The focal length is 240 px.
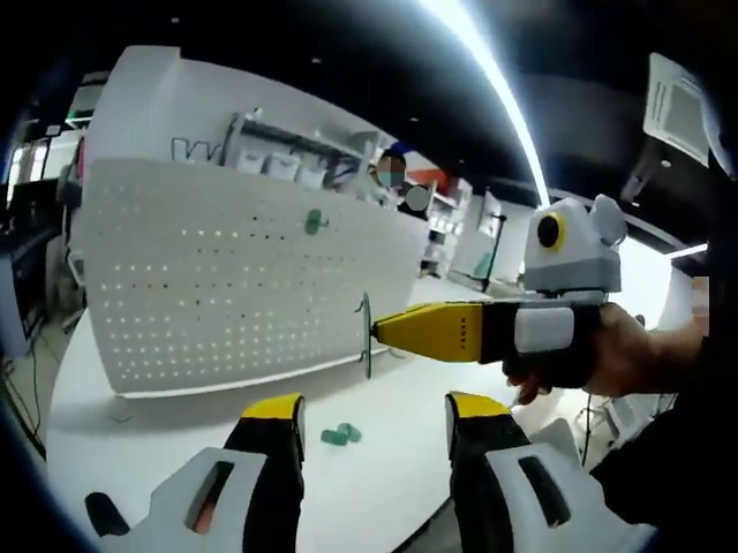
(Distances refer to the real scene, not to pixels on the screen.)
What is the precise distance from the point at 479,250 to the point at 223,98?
5253 mm

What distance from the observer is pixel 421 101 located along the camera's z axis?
2465 millimetres

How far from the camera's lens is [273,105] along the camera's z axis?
212.8 cm

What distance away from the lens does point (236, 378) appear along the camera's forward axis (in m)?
0.375

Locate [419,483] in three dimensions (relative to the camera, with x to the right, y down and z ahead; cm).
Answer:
(7.2, 30.9, 27.6)

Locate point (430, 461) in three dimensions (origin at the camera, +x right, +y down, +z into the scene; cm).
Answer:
(9.8, 30.3, 32.4)

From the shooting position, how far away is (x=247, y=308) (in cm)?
35.4

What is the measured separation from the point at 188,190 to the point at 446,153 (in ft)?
14.526

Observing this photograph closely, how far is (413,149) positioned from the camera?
380.6 cm

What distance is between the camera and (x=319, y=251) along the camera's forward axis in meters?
0.417

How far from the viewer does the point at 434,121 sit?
287.1cm

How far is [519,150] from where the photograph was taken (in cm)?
293.9

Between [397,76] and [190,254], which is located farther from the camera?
[397,76]

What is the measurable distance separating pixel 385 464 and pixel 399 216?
1.605ft

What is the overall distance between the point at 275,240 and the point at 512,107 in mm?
2654

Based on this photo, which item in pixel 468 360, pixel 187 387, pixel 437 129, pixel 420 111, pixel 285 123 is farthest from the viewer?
pixel 437 129

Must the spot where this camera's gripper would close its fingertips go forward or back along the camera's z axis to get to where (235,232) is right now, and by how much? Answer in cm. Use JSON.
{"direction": "forward", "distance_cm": 17.8}

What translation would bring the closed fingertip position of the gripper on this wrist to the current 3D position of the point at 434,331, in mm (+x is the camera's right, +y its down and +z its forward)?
(30, -29, -20)

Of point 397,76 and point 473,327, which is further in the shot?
point 397,76

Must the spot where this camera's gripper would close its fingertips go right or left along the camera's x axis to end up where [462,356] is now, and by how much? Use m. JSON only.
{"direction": "right", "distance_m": 0.042}

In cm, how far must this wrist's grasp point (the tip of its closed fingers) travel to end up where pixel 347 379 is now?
42.3

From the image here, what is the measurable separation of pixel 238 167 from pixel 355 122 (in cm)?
199.0

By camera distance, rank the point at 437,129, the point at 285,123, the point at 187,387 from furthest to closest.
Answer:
the point at 437,129, the point at 285,123, the point at 187,387

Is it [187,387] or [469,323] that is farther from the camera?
[187,387]

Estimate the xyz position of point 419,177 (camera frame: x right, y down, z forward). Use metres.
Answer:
(0.848, -1.888, 4.124)

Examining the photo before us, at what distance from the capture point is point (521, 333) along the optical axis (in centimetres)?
9.4

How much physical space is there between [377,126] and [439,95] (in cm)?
122.3
